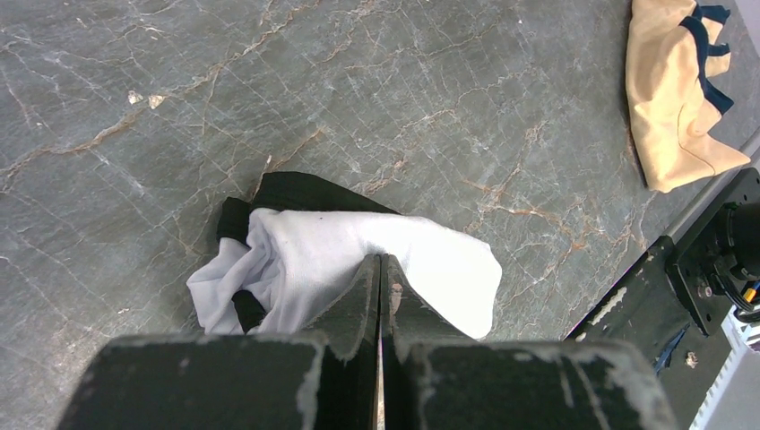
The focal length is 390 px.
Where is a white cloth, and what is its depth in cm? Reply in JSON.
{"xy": [297, 268], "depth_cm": 12.2}
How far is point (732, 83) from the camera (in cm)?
41.4
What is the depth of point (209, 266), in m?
0.147
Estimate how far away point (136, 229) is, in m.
0.145
